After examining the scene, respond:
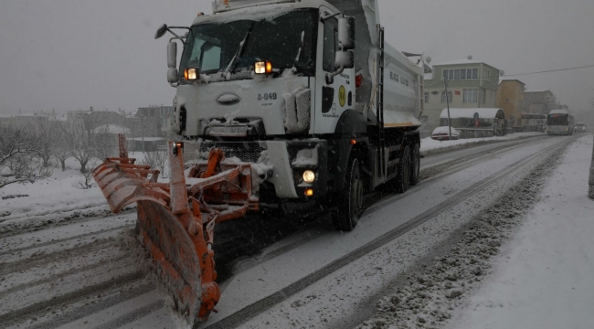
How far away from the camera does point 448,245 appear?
5.37 m

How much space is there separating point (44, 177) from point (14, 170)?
144cm

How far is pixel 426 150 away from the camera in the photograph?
21500 mm

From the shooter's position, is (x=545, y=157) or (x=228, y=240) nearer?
(x=228, y=240)

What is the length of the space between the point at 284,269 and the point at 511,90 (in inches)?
3039

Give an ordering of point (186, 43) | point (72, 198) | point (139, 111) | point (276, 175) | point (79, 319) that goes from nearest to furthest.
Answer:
1. point (79, 319)
2. point (276, 175)
3. point (186, 43)
4. point (72, 198)
5. point (139, 111)

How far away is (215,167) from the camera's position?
4.88 metres

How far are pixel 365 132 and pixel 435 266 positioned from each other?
8.73ft

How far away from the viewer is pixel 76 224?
20.4 ft

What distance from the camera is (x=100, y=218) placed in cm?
660

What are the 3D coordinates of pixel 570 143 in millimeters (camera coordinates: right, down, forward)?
(19527, -1532, 30000)

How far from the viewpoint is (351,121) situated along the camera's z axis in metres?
5.80

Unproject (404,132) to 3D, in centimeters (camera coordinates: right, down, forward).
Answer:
(245, -74, 958)

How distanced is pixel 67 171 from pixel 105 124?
631 centimetres

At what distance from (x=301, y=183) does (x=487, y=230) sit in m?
2.90

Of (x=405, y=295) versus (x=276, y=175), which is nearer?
(x=405, y=295)

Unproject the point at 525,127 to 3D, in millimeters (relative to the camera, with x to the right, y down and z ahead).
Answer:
(40193, -6524, 74125)

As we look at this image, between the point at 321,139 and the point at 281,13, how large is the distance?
167 centimetres

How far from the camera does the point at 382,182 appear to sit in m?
7.73

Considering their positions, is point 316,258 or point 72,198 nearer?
point 316,258

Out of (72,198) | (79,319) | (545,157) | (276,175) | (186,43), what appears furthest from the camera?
(545,157)

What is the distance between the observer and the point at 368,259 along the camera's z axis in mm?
4895

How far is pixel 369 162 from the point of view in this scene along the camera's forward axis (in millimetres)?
6613
